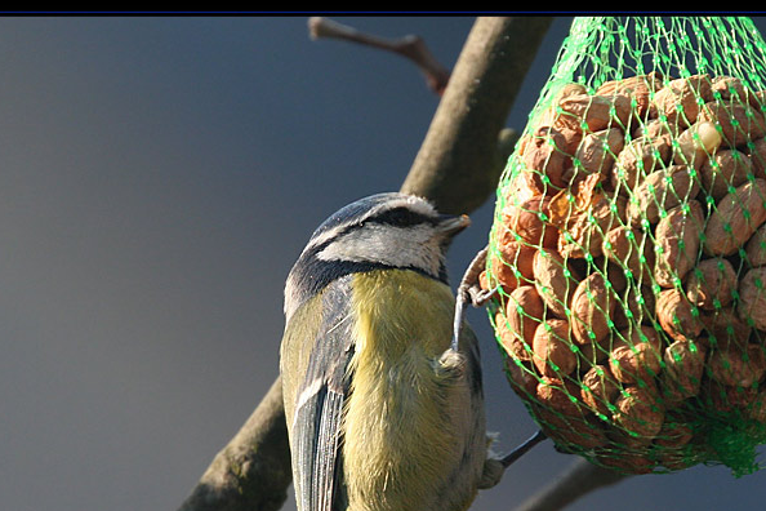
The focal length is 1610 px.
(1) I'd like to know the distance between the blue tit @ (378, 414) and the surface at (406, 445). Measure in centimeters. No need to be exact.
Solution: 1 cm.
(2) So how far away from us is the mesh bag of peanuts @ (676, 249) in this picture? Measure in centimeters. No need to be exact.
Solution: 29 cm.
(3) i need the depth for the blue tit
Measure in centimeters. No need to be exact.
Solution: 34 cm.
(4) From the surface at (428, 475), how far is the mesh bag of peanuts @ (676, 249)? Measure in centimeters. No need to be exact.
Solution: 8 cm.
